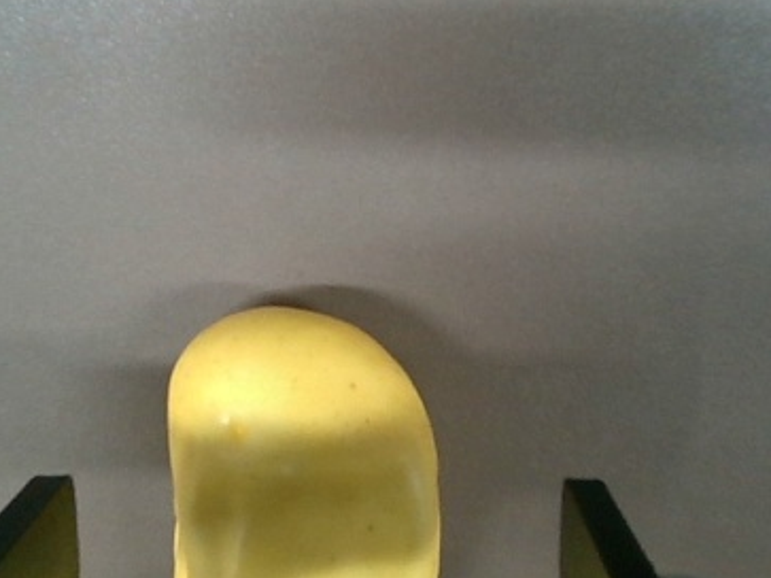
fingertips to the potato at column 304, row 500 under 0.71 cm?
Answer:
No
